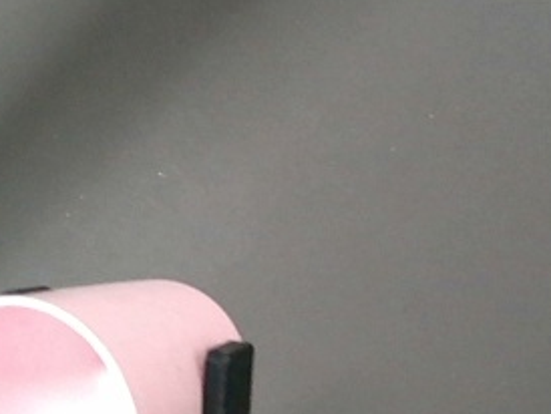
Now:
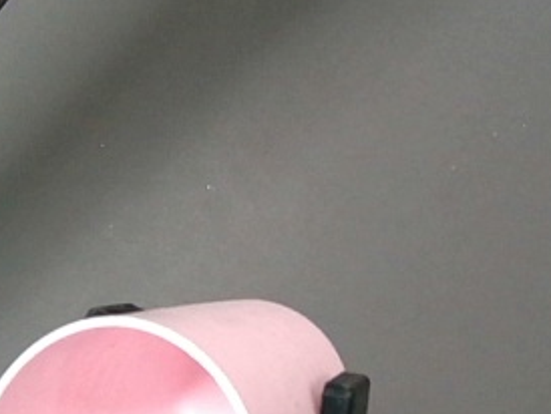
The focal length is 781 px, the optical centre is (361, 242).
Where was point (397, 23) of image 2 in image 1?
[334, 11]
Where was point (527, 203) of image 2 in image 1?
[464, 182]
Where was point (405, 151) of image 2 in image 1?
[346, 135]
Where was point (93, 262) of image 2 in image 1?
[51, 249]
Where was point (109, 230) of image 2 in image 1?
[65, 218]
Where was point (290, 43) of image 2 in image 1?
[233, 32]
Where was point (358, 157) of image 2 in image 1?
[302, 142]
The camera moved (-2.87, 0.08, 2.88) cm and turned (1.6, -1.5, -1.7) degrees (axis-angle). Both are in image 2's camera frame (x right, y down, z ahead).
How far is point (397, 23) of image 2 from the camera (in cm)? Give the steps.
In image 1: (334, 11)
Lens distortion: small
Corrected for the turn = (334, 11) rotated by (-1.6, 1.5, 1.7) degrees = (361, 34)
Disparity in x = 361 - 397 = -36 px
Pixels from centre = 361 - 361 = 0 px
Depth = (focal length · move right - pixels from centre · move ahead) / disparity = (781 · (-2.87) - 0 · 2.88) / (-36) = (-2241.47 - 0) / (-36) = -2241.47 / (-36) = 62.3 cm
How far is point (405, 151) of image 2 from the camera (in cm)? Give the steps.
In image 1: (346, 135)
Lens distortion: small
Corrected for the turn = (346, 135) rotated by (-1.6, 1.5, 1.7) degrees = (369, 157)
Disparity in x = 369 - 405 = -36 px
Pixels from centre = 369 - 361 = 8 px
Depth = (focal length · move right - pixels from centre · move ahead) / disparity = (781 · (-2.87) - 8 · 2.88) / (-36) = (-2241.47 - 23.04) / (-36) = -2264.51 / (-36) = 62.9 cm
